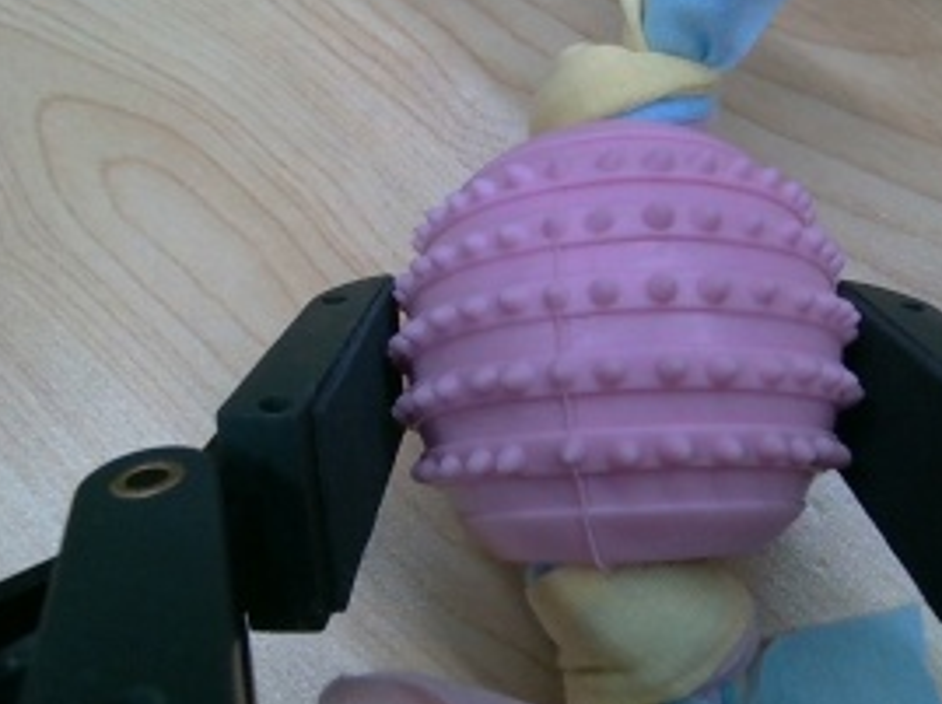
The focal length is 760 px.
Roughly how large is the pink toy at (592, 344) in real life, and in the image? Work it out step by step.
True size ≈ 4.9 cm
Edge pixels: (397, 354), (852, 333)
Size in pixels = √((852 - 397)² + (354 - 333)²) = 455 px
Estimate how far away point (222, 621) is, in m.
0.051
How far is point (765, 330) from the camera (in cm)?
7.3
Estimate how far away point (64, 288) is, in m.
0.135
